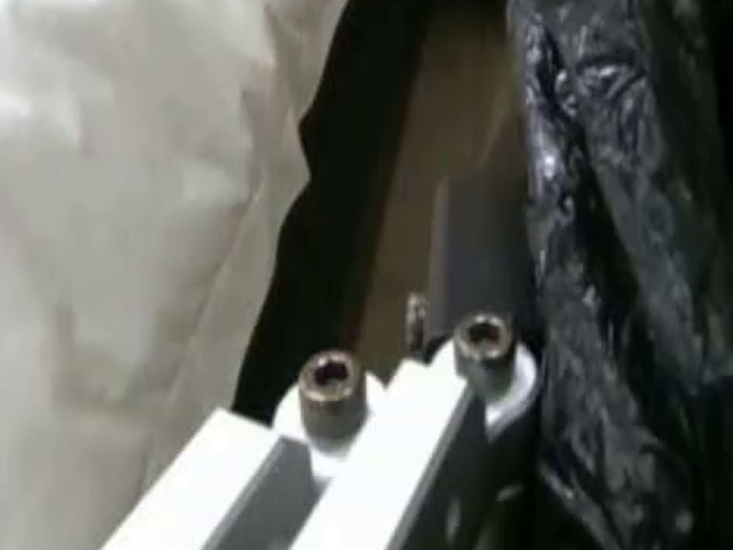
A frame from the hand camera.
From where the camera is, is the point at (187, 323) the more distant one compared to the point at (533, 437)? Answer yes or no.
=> Yes
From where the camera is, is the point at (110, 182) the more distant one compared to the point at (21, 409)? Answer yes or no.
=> Yes
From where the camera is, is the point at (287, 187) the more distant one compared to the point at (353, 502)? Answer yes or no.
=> Yes
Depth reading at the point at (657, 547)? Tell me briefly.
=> The depth is 86mm.
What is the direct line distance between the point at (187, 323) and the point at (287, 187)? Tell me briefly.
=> 139mm
